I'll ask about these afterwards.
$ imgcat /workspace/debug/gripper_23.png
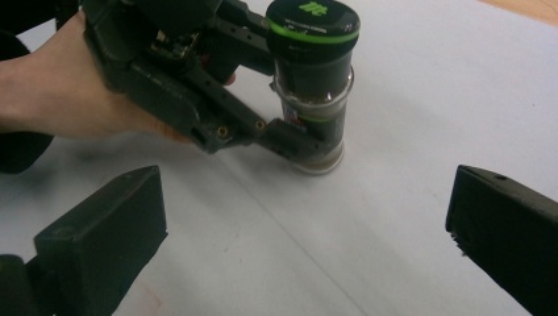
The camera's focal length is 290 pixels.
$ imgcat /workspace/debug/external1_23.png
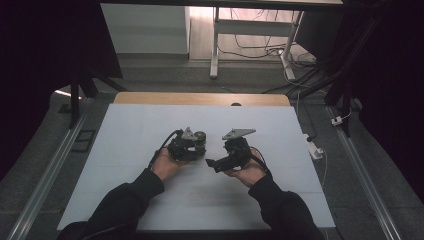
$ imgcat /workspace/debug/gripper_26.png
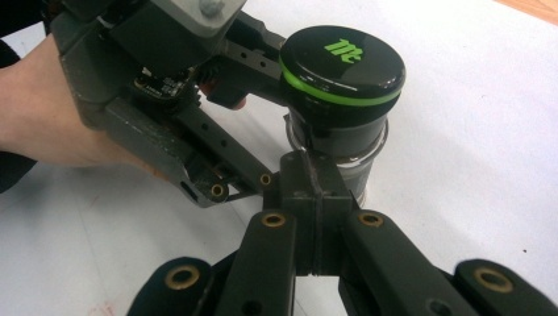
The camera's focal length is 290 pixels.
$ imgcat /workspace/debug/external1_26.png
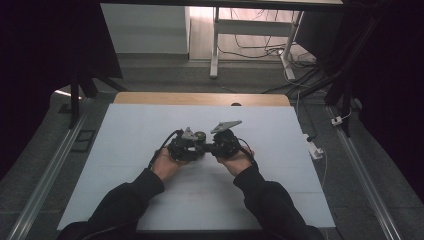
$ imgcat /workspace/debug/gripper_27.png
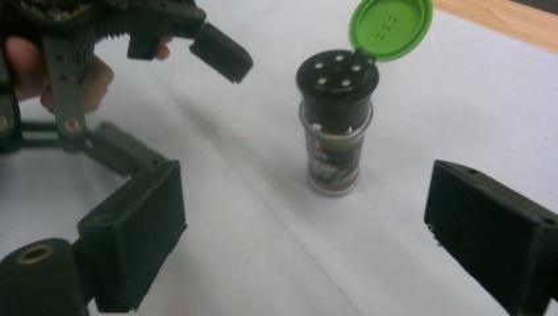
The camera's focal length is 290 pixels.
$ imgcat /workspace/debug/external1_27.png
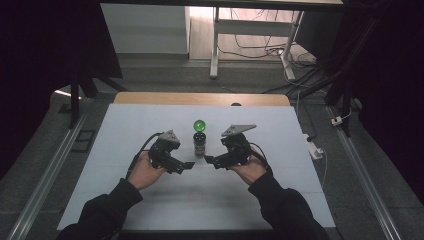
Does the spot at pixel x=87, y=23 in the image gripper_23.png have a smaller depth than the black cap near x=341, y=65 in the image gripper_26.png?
Nope.
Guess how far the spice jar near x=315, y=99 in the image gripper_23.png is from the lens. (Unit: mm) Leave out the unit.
139
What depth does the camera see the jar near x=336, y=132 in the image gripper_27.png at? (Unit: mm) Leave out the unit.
154
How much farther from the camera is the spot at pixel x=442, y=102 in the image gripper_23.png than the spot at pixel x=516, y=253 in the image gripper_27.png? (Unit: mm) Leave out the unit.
160
